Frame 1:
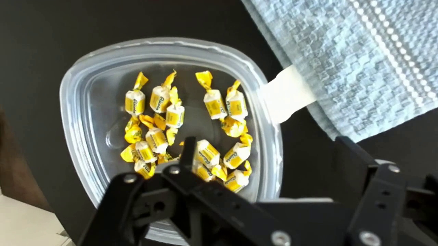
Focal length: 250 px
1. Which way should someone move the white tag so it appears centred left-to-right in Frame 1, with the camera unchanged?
left
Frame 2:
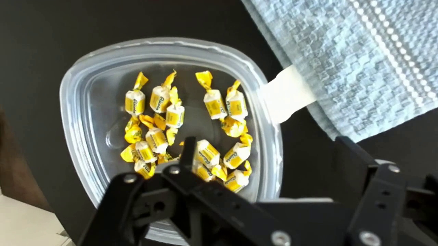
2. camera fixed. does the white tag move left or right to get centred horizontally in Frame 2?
left
